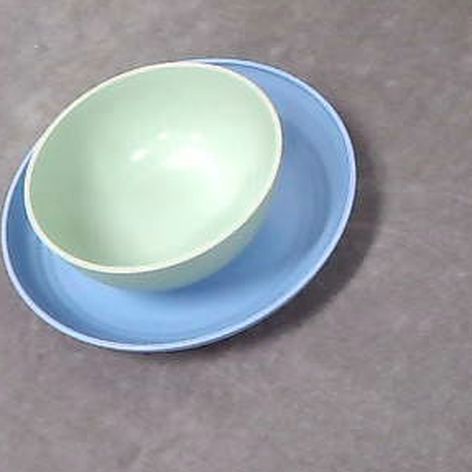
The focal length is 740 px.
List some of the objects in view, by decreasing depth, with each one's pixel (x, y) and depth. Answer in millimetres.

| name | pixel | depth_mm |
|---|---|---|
| light green bowl | [155, 176] | 431 |
| blue plate | [314, 188] | 397 |

